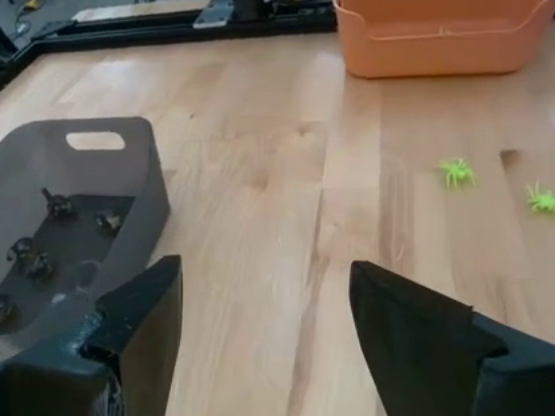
Q1. From this vantage point, how far off is point (114, 187)? (in inches)
A1. About 15.1 inches.

Q2. Of the two, point (255, 3) and point (480, 231), which one is farther back?
A2. Point (255, 3).

Q3. Would you say point (131, 152) sits under 6 inches away from the camera? True or false?
A3. False.

